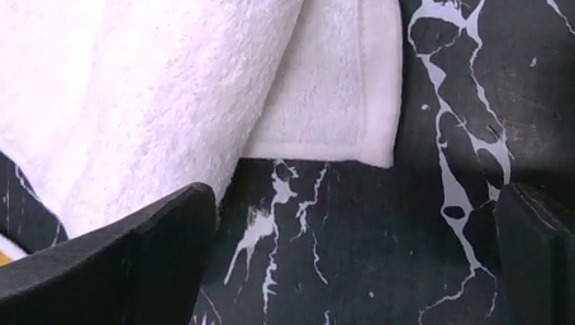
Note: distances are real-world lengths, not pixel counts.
- Length of the straight line joining pixel (418, 94) and pixel (98, 247)?
- about 11.9 cm
- Please tell me whether pixel (98, 247) or pixel (3, 99) is farther from the camera.
- pixel (3, 99)
- Does pixel (23, 5) appear closer to the camera than pixel (418, 94) in this picture? Answer yes or no.
- no
